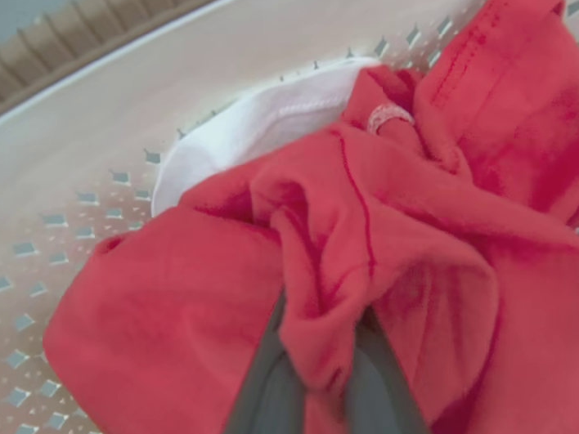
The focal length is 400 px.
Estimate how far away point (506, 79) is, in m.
0.127
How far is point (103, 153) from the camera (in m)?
0.115
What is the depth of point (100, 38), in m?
0.090
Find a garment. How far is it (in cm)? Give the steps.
Position in the image: (281, 112)
Edges: (157, 178), (377, 62)
Apparent size = sqrt((377 - 157)^2 + (178 - 62)^2) = 249 px
Actual size ≈ 8.3 cm
Distance from the camera = focal length * actual size / apparent size = 400 * 8.3 / 249 = 13.3 cm
